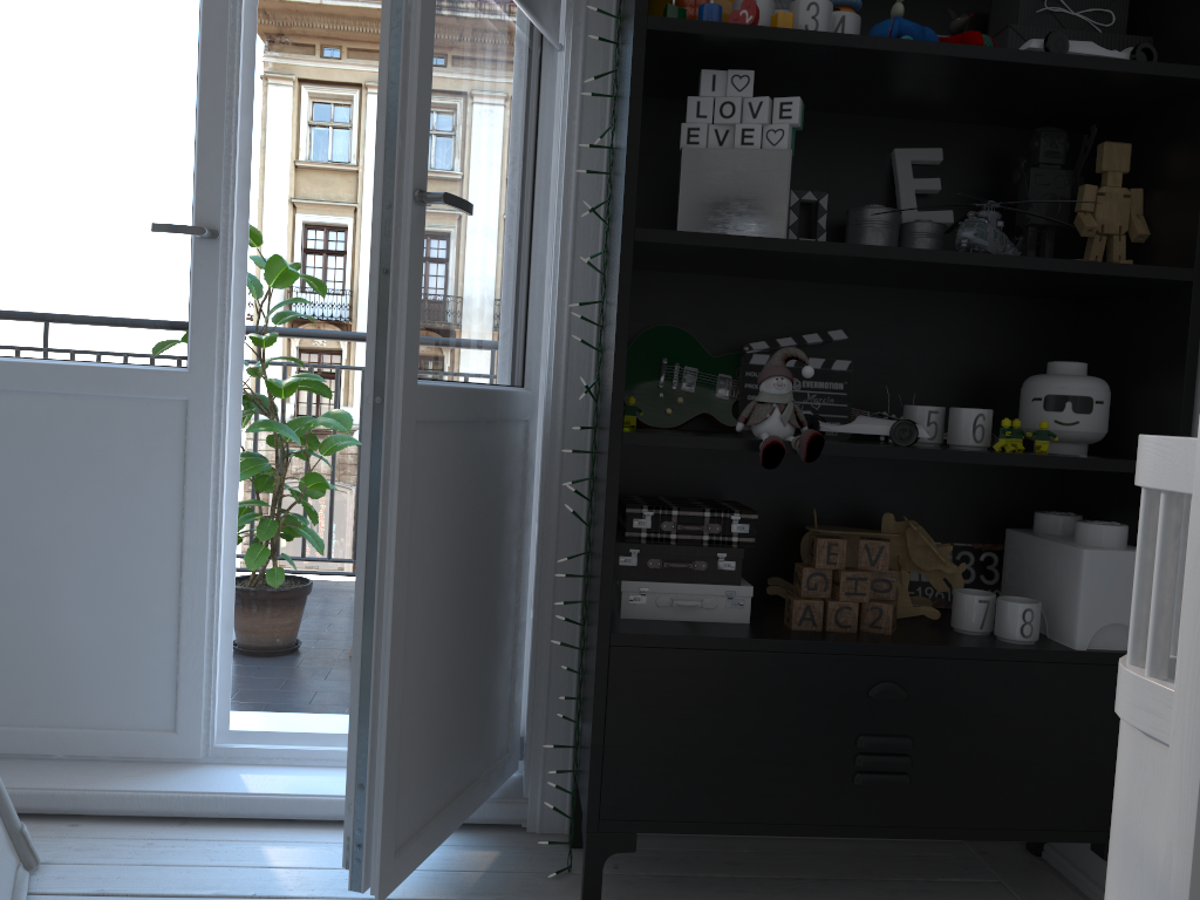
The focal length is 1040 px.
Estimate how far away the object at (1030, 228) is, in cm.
172.4
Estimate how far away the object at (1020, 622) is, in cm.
168.0
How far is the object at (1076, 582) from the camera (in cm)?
176.8
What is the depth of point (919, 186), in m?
1.84
